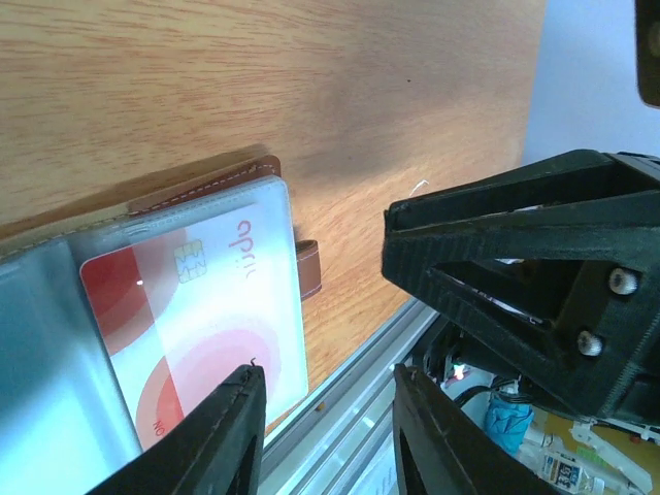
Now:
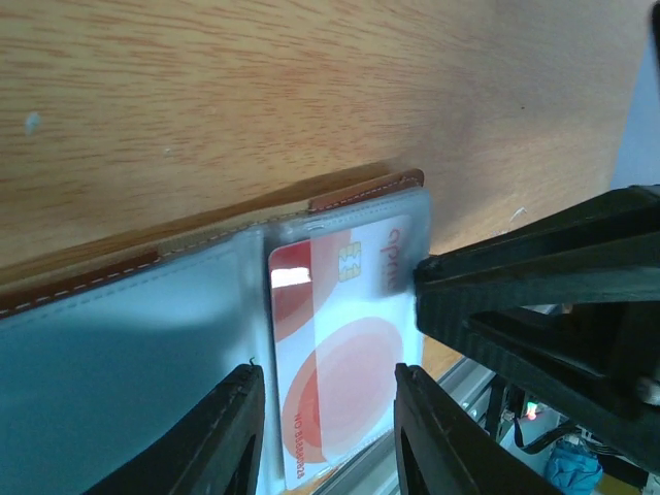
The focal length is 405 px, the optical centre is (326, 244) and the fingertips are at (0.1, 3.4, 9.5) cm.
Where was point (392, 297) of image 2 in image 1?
[253, 290]
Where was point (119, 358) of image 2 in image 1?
out of view
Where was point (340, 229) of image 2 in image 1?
[171, 229]
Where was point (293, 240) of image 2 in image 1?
[109, 249]
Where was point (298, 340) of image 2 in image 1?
[140, 350]
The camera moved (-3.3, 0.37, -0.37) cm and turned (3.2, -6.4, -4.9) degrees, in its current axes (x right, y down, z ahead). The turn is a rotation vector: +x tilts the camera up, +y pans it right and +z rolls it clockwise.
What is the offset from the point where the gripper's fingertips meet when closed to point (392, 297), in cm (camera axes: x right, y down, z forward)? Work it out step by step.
In image 1: (253, 290)
Lens distortion: small
Corrected for the turn = (253, 290) rotated by (-3.2, 6.4, 4.9) degrees = (294, 308)
Parallax in x = 294 − 392 = -98 px
Pixels from centre = 294 − 326 = -32 px
Depth = (focal length × move right − pixels from centre × move ahead) / parallax = (405 × (-3.3) − (-32) × (-0.37)) / (-98) = (-1336.5 − 11.84) / (-98) = -1348.34 / (-98) = 13.8 cm
Right of the camera = (x − centre x) × depth / focal length = (392 − 326) × 13.8 / 405 = 2.2 cm
Down from the camera = (y − centre y) × depth / focal length = (297 − 244) × 13.8 / 405 = 1.8 cm
Offset = (right, down, depth) − fingertips = (2.2, 1.8, 13.8) − (0.1, 3.4, 9.5) = (2.1, -1.6, 4.3) cm
Between the fingers? no
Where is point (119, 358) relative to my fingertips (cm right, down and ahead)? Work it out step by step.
In image 1: out of view, so can't triangulate
Depth ≈ 8.2 cm
Right of the camera = (x − centre x) × depth / focal length = (119 − 326) × 8.2 / 405 = -4.2 cm
Down from the camera = (y − centre y) × depth / focal length = (358 − 244) × 8.2 / 405 = 2.3 cm
Offset = (right, down, depth) − fingertips = (-4.2, 2.3, 8.2) − (0.1, 3.4, 9.5) = (-4.3, -1.1, -1.3) cm
Between the fingers? maybe
